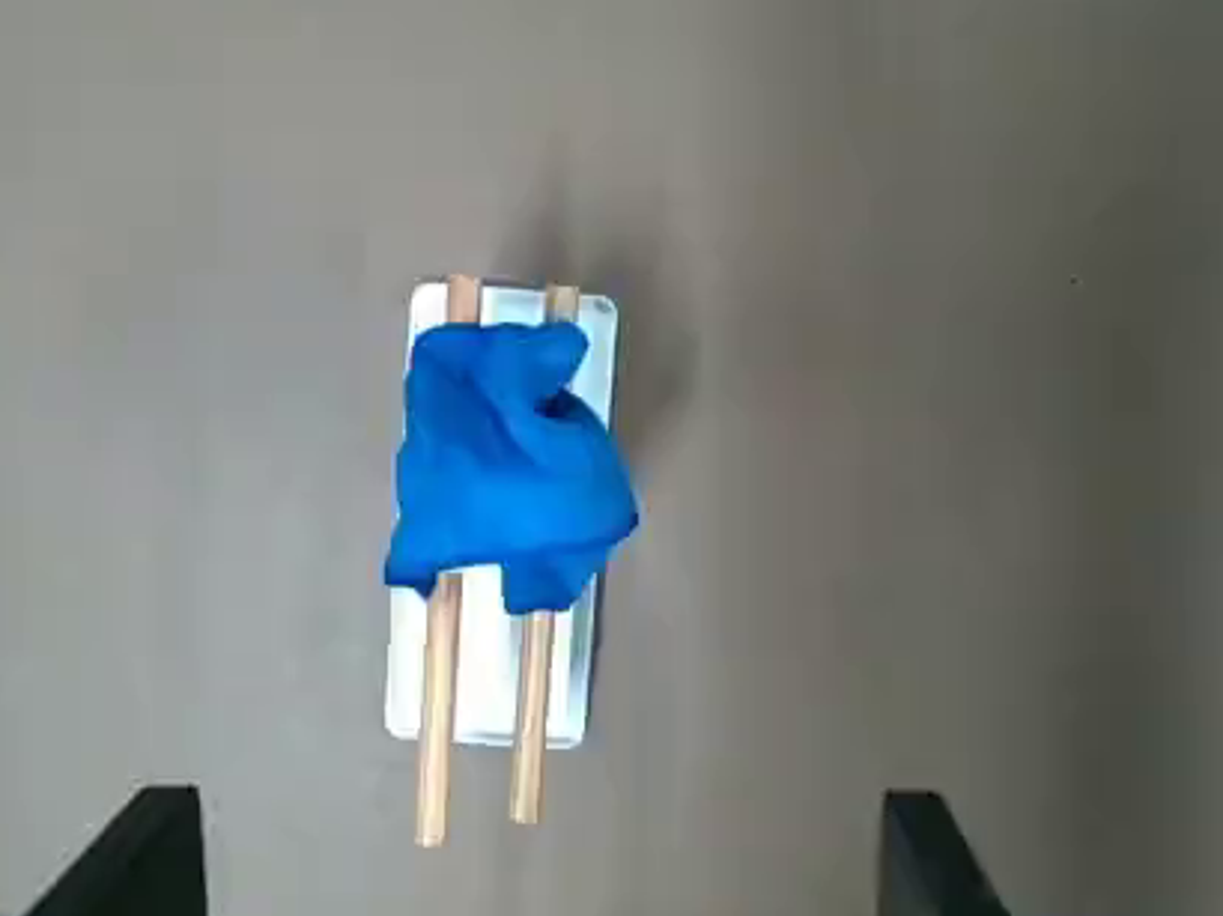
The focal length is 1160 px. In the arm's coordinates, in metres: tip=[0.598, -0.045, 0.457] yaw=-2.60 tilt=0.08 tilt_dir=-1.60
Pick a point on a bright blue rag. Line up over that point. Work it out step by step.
Bright blue rag: at (508, 469)
Going straight down, the gripper lands at: (567, 535)
Gap right in the picture ~ -0.021 m
Gap up in the picture ~ 0.023 m
Picture right, in the arm's axes = (cos(yaw), sin(yaw)) = (cos(-2.60), sin(-2.60)) = (-0.857, -0.516)
Picture up, in the arm's axes = (-sin(yaw), cos(yaw)) = (0.516, -0.857)
Move = gap right * picture right + gap up * picture up = -0.021 * (-0.857, -0.516) + 0.023 * (0.516, -0.857) = (0.030, -0.009) m
New position = tip + move = (0.598, -0.045) + (0.030, -0.009) = (0.628, -0.054) m
Length of the move = sqrt(0.030**2 + (-0.009)**2) = 0.031 m
Lined up to begin with (within 0.02 m)? 0.031 >= 0.02, so no
